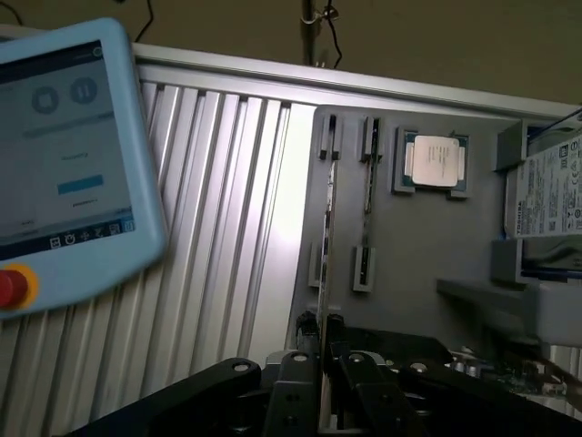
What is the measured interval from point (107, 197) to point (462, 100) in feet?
1.039

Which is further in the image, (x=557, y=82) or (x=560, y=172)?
(x=557, y=82)

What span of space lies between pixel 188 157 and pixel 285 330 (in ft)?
0.583

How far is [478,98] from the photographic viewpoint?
31.9 cm

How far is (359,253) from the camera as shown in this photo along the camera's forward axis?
288mm

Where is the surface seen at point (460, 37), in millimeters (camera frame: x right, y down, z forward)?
(579, -628, 1204)

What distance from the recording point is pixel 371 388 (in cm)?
8.9

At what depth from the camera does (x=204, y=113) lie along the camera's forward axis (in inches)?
12.90

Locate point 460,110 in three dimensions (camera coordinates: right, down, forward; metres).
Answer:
(0.157, -0.103, 0.328)

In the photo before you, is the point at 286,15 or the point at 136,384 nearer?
the point at 136,384

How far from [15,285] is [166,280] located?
4.37 inches

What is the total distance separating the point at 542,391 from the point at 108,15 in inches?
60.87

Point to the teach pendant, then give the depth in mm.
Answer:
(64,165), 293 mm

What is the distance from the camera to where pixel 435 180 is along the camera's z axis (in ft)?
0.962

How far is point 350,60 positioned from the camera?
1.198m

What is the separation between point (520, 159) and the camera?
271 millimetres

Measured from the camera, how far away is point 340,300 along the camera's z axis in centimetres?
30.0

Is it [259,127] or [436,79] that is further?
[436,79]
